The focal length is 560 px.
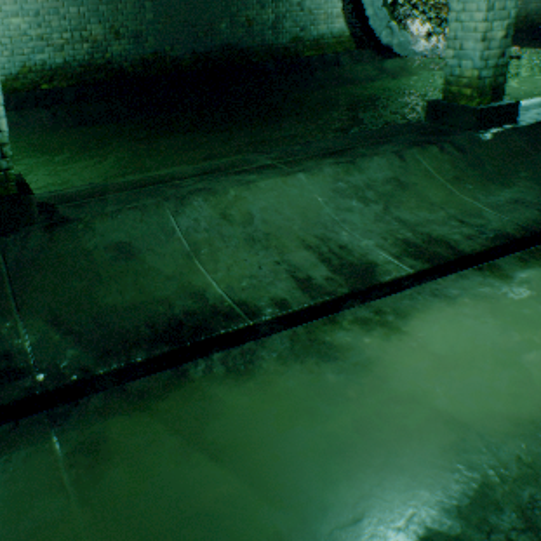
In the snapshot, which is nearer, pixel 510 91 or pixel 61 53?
pixel 61 53

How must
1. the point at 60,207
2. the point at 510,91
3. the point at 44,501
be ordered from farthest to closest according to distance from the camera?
1. the point at 510,91
2. the point at 60,207
3. the point at 44,501

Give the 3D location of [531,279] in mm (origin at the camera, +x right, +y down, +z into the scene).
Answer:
(1723, 11, 4218)

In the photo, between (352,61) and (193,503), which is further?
(352,61)

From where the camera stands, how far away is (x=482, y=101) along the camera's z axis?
5971 millimetres

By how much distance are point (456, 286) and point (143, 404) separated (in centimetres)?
230

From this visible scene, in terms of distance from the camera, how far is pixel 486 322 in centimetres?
372

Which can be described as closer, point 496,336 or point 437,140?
point 496,336

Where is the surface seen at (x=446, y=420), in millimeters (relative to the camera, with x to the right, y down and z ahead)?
(792, 674, 2968)

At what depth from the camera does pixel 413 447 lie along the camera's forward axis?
280cm

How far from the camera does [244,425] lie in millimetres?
2860

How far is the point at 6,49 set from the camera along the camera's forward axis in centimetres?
742

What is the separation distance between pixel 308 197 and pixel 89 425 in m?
2.60

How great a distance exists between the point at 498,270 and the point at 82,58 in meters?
6.77

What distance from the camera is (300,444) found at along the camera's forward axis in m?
2.78

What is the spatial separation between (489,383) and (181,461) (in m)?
1.64

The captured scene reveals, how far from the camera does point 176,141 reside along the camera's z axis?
25.1 ft

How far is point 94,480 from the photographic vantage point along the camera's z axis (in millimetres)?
2513

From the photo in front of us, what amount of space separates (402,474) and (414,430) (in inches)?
11.1

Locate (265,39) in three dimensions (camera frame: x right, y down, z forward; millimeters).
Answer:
(-108, -4234, 9765)

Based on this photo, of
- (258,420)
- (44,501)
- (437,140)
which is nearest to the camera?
(44,501)

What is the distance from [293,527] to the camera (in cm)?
240

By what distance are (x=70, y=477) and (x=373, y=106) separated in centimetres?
824
